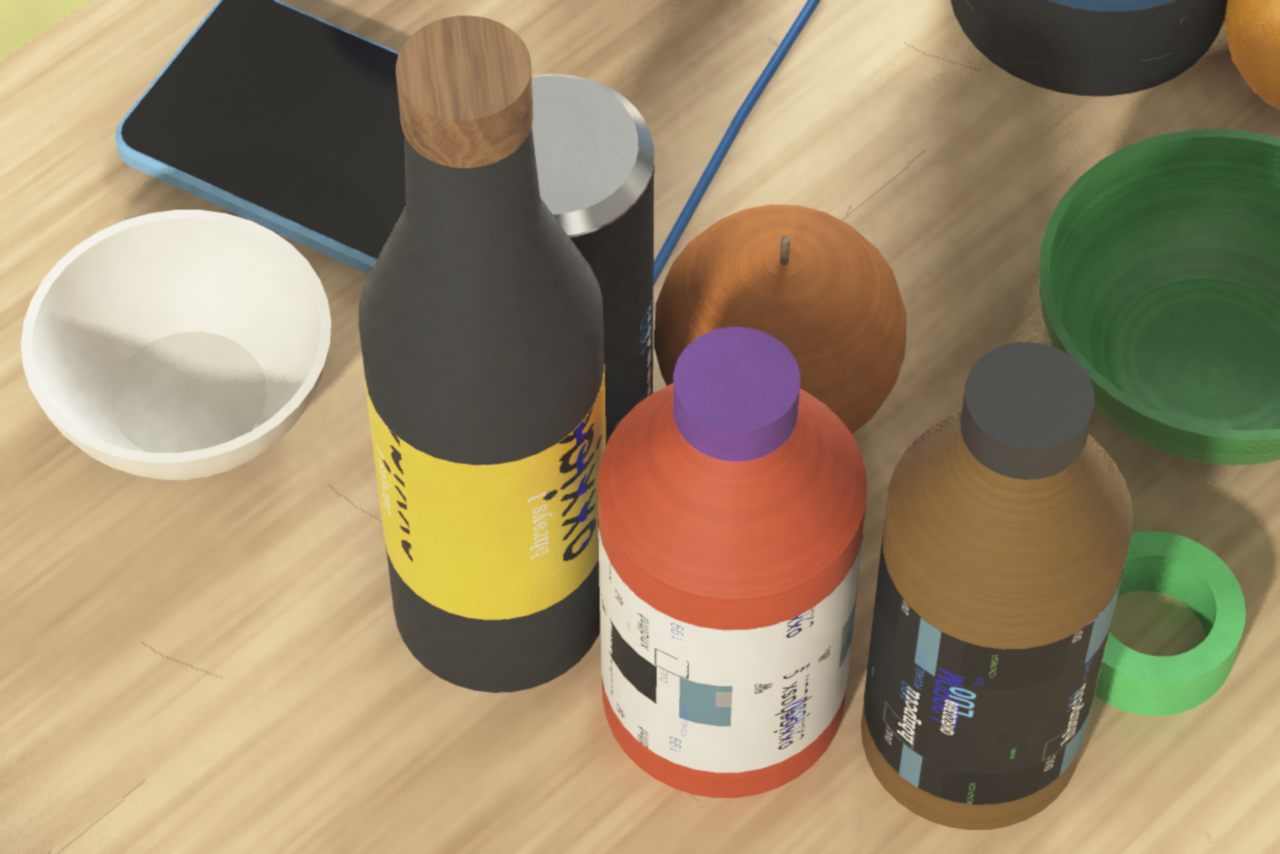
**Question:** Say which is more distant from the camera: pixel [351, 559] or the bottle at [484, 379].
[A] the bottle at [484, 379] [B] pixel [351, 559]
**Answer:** B

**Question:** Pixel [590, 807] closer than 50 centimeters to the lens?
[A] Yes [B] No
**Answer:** B

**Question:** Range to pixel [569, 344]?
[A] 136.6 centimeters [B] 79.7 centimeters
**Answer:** B

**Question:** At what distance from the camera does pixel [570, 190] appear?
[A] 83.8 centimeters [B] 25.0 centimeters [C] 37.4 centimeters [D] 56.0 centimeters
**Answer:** A

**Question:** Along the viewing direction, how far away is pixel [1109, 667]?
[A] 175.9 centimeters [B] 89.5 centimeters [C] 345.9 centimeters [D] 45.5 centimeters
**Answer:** B

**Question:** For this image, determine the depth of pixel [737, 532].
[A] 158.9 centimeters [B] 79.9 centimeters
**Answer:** B

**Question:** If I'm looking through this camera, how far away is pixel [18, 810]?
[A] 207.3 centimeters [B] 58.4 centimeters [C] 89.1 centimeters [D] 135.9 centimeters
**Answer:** C

